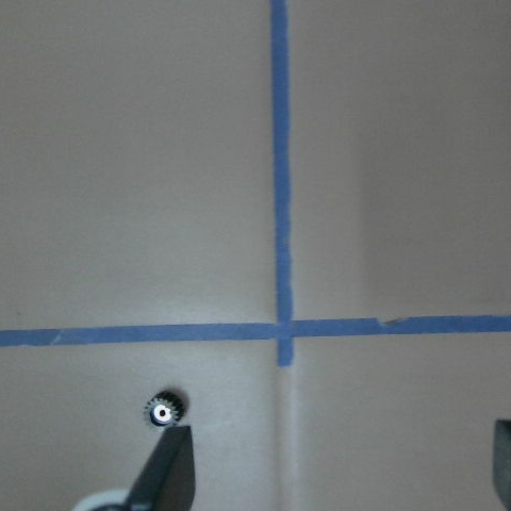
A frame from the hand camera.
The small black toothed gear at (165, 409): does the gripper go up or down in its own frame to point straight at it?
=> Down.
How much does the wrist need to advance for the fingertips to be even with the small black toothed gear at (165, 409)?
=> Approx. 134 mm.
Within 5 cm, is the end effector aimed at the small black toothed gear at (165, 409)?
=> No.
